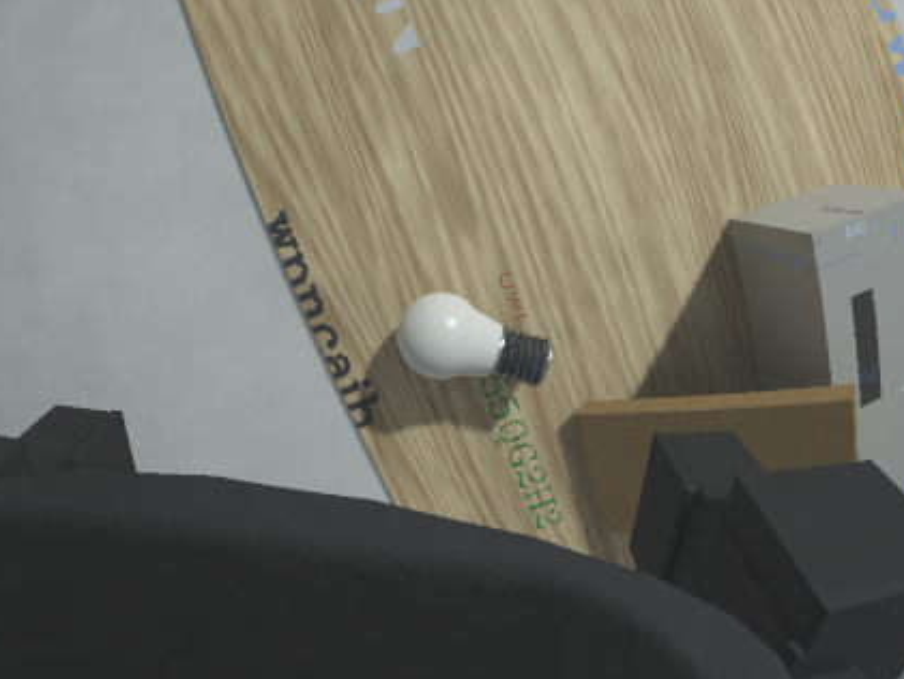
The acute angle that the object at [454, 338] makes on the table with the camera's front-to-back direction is 70 degrees.
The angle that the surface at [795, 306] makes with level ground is 90 degrees.
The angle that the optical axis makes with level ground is 75 degrees.
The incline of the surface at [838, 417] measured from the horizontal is 38 degrees.
